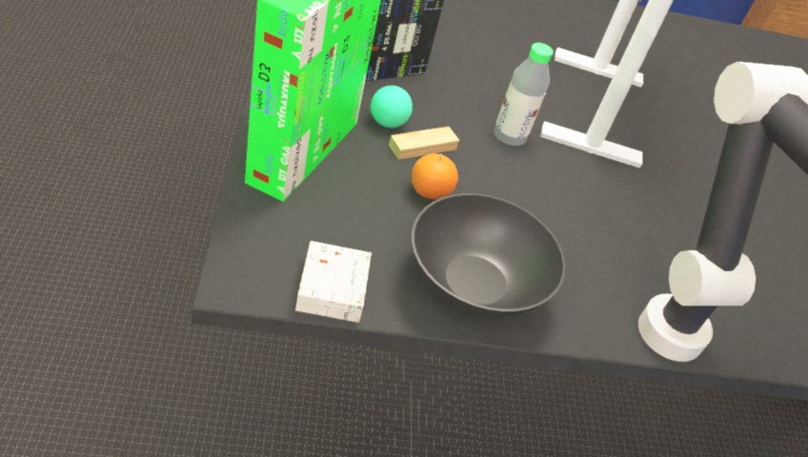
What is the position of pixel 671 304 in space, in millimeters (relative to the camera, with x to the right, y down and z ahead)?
(316, 89, 898)

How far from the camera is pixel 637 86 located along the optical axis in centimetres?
134.3

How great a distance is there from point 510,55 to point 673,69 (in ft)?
1.063

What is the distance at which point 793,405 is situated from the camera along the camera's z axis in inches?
76.15

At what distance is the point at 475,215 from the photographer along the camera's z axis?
0.971 m

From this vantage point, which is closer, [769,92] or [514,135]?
[769,92]

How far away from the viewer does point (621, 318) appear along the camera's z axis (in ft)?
3.103

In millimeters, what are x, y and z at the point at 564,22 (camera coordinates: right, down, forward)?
(308, -395, 1458)

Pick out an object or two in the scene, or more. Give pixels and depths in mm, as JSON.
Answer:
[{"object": "bottle", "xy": [524, 97], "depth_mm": 1090}, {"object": "ball", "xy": [391, 107], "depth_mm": 1077}]

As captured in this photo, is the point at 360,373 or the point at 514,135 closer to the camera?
the point at 514,135

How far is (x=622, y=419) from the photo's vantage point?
179.9 centimetres

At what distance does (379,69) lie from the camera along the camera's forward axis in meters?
1.187

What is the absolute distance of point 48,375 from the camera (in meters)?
1.586

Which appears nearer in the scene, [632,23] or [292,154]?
[292,154]

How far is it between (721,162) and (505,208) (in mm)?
263

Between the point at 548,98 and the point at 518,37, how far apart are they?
0.182m

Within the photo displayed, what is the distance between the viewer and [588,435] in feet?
5.735

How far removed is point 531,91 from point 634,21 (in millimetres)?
563
